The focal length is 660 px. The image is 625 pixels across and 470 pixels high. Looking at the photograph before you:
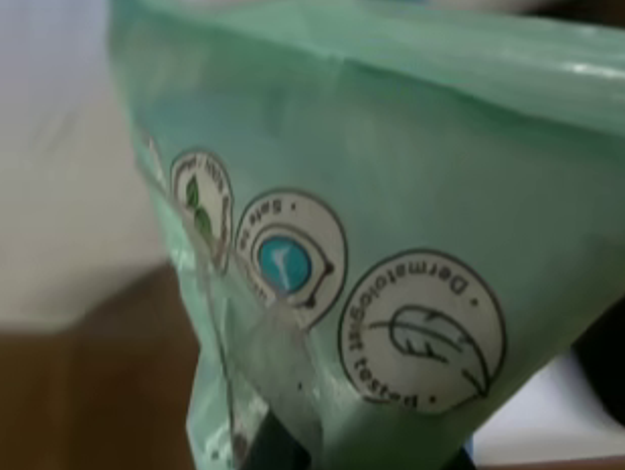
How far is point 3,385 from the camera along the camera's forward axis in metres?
0.874

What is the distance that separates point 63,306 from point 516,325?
0.756 metres

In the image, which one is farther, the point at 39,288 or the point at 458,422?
the point at 39,288

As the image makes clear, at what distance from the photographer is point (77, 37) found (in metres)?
0.237

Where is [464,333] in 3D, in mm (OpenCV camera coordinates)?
(15, 10, 67)

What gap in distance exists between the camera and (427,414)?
0.067 metres

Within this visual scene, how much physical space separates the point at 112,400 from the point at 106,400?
0.077 feet

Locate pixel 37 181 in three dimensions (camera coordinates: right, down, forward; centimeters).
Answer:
(-15.4, -3.0, 37.2)

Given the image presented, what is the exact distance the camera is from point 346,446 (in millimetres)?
68

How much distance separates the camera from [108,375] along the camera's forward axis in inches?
27.05

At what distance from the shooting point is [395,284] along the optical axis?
7.0 cm

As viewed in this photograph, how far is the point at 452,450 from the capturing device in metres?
0.067

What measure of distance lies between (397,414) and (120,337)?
2.085 ft

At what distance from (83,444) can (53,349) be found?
219 mm

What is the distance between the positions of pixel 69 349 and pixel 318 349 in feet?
2.716

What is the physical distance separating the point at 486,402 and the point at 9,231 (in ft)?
1.528

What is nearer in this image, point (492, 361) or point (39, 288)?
point (492, 361)

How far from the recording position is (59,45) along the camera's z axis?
0.241 meters

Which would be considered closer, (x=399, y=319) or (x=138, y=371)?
(x=399, y=319)

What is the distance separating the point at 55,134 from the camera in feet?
1.027

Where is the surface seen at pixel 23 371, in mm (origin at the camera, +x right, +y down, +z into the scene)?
(-382, 180, 889)
